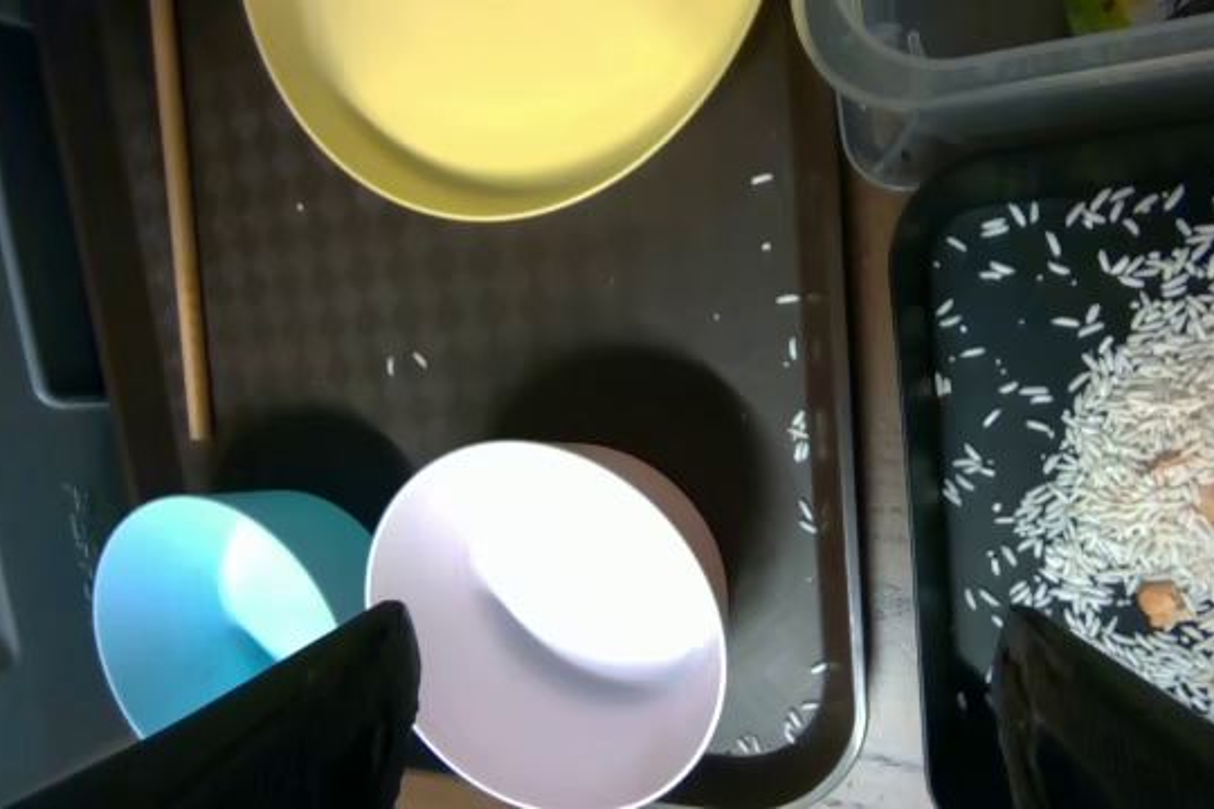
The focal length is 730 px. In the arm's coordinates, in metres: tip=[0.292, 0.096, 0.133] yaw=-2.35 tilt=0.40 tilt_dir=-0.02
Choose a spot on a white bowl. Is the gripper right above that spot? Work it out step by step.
White bowl: pixel (547, 553)
Spot straight below the gripper: (825, 452)
Error right in the picture: about -0.098 m
Error up in the picture: about -0.043 m
Picture right, in the arm's axes = (cos(yaw), sin(yaw)) = (cos(-2.35), sin(-2.35)) = (-0.703, -0.711)
Picture up, in the arm's axes = (-sin(yaw), cos(yaw)) = (0.711, -0.703)
Move = error right * picture right + error up * picture up = -0.098 * (-0.703, -0.711) + (-0.043) * (0.711, -0.703) = (0.038, 0.100) m
New position = tip + move = (0.292, 0.096) + (0.038, 0.100) = (0.330, 0.196) m
Distance to move = sqrt(0.038^2 + 0.100^2) = 0.107 m
Lined up (within 0.02 m)? 0.107 >= 0.02, so no
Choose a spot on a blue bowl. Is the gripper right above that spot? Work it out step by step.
Blue bowl: pixel (232, 569)
Spot straight below the gripper: (825, 452)
Error right in the picture: about -0.242 m
Error up in the picture: about -0.064 m
Picture right, in the arm's axes = (cos(yaw), sin(yaw)) = (cos(-2.35), sin(-2.35)) = (-0.703, -0.711)
Picture up, in the arm's axes = (-sin(yaw), cos(yaw)) = (0.711, -0.703)
Move = error right * picture right + error up * picture up = -0.242 * (-0.703, -0.711) + (-0.064) * (0.711, -0.703) = (0.125, 0.217) m
New position = tip + move = (0.292, 0.096) + (0.125, 0.217) = (0.417, 0.313) m
Distance to move = sqrt(0.125^2 + 0.217^2) = 0.250 m
Lined up (within 0.02 m)? 0.250 >= 0.02, so no
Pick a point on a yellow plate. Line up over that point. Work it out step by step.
Yellow plate: pixel (486, 104)
Spot straight below the gripper: (825, 452)
Error right in the picture: about -0.113 m
Error up in the picture: about 0.110 m
Picture right, in the arm's axes = (cos(yaw), sin(yaw)) = (cos(-2.35), sin(-2.35)) = (-0.703, -0.711)
Picture up, in the arm's axes = (-sin(yaw), cos(yaw)) = (0.711, -0.703)
Move = error right * picture right + error up * picture up = -0.113 * (-0.703, -0.711) + 0.110 * (0.711, -0.703) = (0.158, 0.003) m
New position = tip + move = (0.292, 0.096) + (0.158, 0.003) = (0.450, 0.099) m
Distance to move = sqrt(0.158^2 + 0.003^2) = 0.158 m
Lined up before the move (within 0.02 m)? 0.158 >= 0.02, so no
